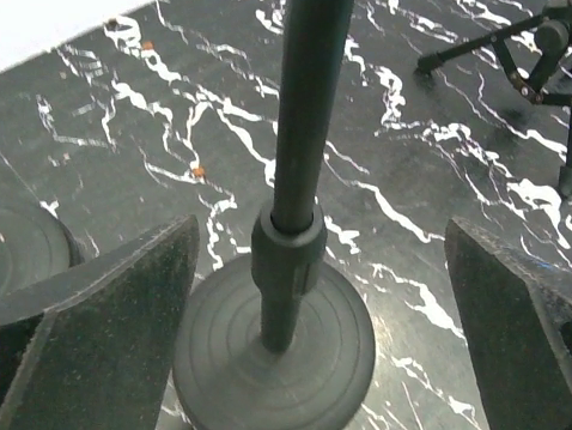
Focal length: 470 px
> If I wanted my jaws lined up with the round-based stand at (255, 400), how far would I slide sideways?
left: 3.4 cm
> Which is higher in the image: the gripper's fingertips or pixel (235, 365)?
the gripper's fingertips
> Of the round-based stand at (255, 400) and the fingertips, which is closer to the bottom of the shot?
the round-based stand at (255, 400)
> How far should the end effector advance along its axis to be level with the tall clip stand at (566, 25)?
19.3 cm
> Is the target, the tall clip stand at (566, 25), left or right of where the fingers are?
right
